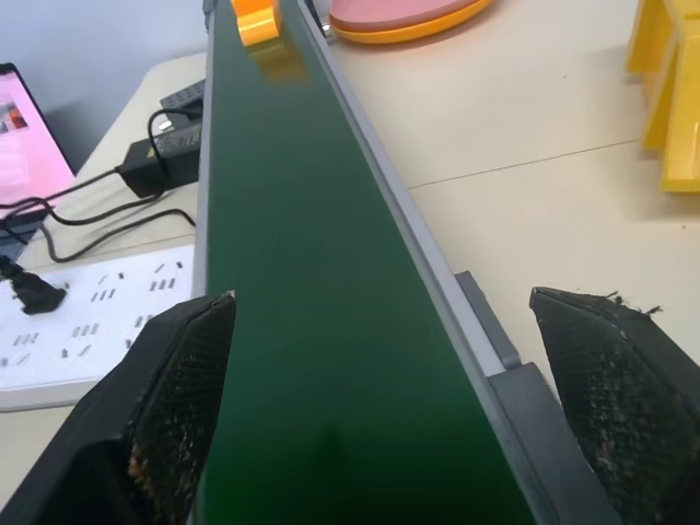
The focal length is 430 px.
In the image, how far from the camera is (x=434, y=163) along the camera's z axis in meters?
0.30

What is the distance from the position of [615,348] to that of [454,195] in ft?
0.70

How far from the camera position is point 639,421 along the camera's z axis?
0.07 meters

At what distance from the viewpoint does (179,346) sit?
7.1 centimetres

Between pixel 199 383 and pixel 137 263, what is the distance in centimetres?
23.4

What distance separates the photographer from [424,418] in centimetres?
11.8

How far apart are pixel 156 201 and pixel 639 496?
1.287ft

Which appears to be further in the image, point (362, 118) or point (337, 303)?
point (362, 118)

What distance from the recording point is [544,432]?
0.10 m

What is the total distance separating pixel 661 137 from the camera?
0.746ft

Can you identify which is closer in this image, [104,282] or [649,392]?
[649,392]

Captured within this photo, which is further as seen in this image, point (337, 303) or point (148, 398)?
point (337, 303)

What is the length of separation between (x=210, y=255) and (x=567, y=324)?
15.2cm

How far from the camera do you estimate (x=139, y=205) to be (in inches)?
14.94

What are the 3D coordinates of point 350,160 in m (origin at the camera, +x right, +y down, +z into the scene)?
(0.000, -0.051, 0.213)

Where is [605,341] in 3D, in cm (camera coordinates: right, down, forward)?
(4.4, 1.3, 7.3)

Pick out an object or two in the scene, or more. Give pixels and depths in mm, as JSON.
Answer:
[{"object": "block", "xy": [258, 19], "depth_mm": 373}]

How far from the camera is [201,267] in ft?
0.62
